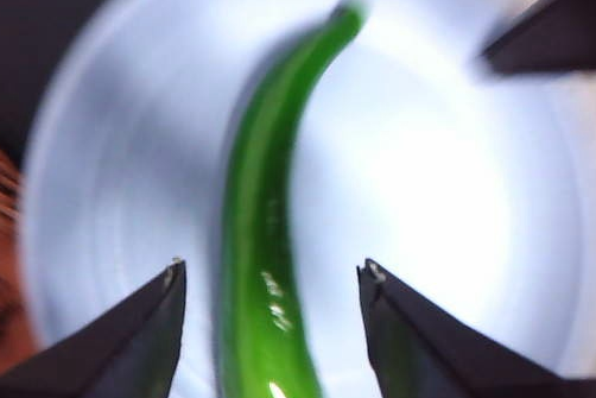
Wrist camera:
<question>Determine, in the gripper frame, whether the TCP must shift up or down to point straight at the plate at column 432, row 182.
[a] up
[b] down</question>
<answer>b</answer>
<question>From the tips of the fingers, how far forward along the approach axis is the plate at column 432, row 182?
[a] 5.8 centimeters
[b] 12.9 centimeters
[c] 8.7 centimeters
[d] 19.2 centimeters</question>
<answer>b</answer>
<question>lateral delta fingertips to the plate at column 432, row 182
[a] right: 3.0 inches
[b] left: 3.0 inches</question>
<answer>a</answer>
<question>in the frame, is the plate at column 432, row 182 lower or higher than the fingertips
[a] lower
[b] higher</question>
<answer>b</answer>
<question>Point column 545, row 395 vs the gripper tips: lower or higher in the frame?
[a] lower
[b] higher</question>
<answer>a</answer>
